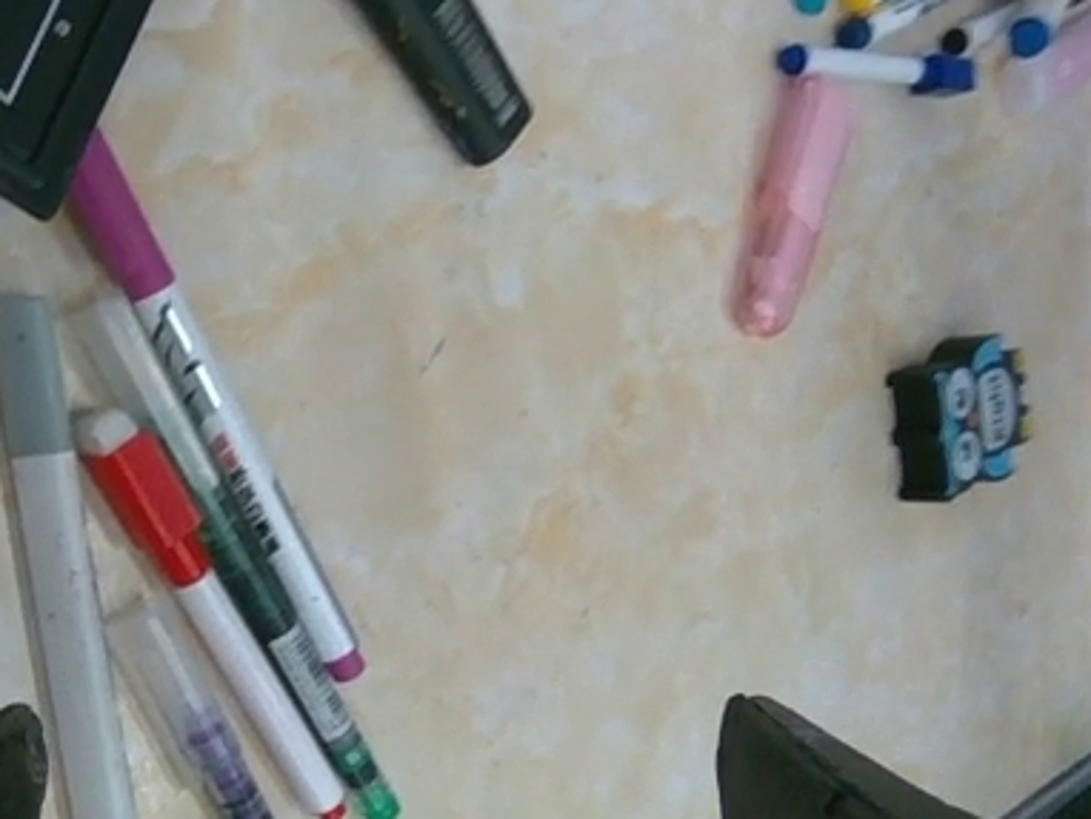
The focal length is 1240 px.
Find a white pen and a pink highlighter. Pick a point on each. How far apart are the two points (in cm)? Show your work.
White pen: at (18, 338), depth ≈ 23.8 cm
Pink highlighter: at (818, 118), depth ≈ 38.3 cm
Gap across the image ≈ 22.7 cm
Depth gap = 38.3 - 23.8 = 14.5 cm
Distance = sqrt(gap across the image^2 + depth gap^2) = sqrt(22.7^2 + 14.5^2) = 26.9 cm
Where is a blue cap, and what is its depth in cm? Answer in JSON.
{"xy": [943, 81], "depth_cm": 42.8}
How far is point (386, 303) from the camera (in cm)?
30.2
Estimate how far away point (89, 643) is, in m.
0.249
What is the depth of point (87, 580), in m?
0.248
